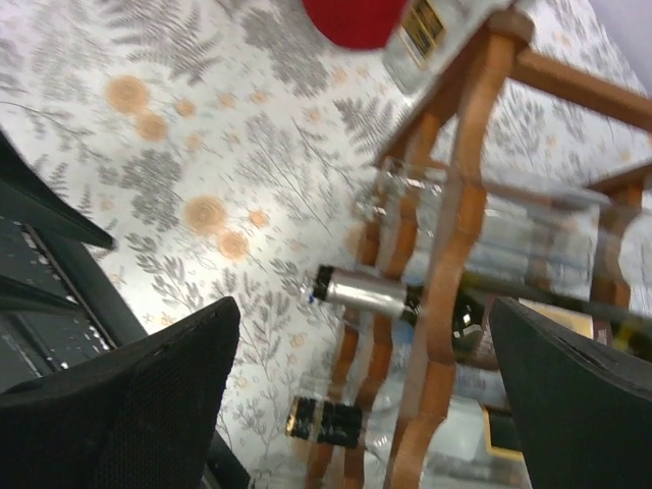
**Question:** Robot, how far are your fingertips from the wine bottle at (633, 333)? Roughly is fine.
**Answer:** approx. 30 cm

